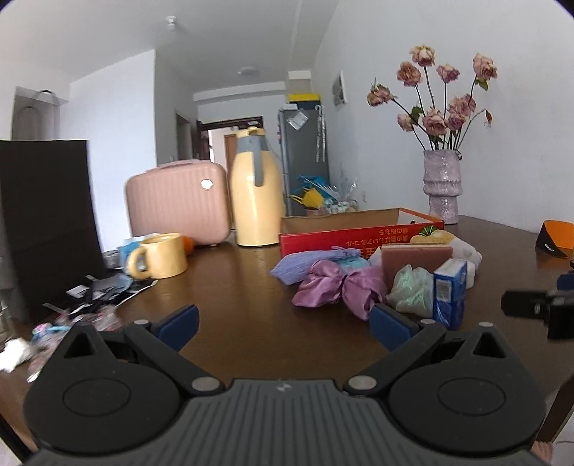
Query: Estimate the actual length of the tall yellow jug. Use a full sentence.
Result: The estimated length of the tall yellow jug is 31.2 centimetres.
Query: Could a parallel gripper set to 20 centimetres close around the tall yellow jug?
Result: Yes
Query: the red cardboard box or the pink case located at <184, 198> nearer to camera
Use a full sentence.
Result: Of the red cardboard box and the pink case located at <184, 198>, nearest the camera position is the red cardboard box.
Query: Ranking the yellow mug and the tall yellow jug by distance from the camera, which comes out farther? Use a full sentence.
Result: Of the yellow mug and the tall yellow jug, the camera is farther from the tall yellow jug.
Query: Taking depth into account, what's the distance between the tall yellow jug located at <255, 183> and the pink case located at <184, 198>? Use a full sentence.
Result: A string stretched from the tall yellow jug located at <255, 183> to the pink case located at <184, 198> would measure 20.9 centimetres.
